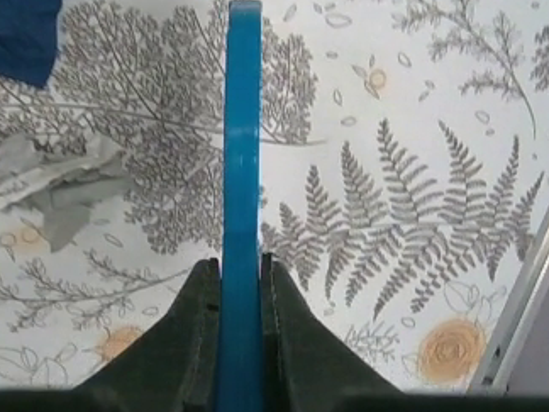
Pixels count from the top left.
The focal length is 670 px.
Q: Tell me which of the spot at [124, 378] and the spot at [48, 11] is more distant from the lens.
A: Farther: the spot at [48, 11]
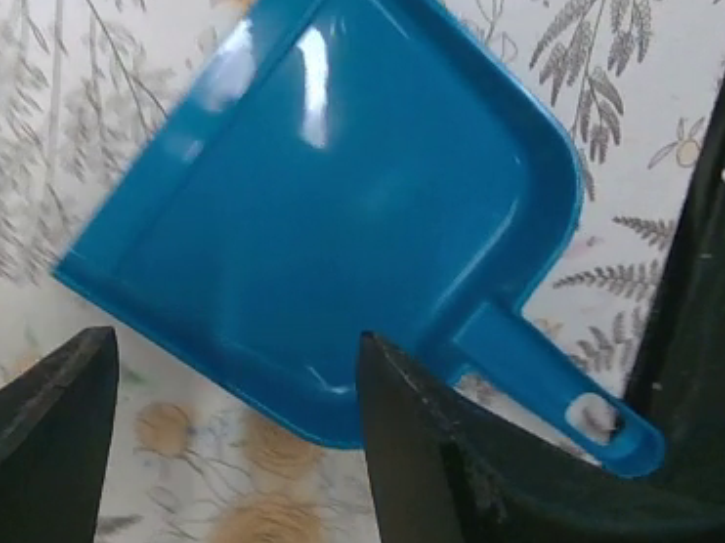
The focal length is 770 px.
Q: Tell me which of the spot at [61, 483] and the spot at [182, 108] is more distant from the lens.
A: Farther: the spot at [182, 108]
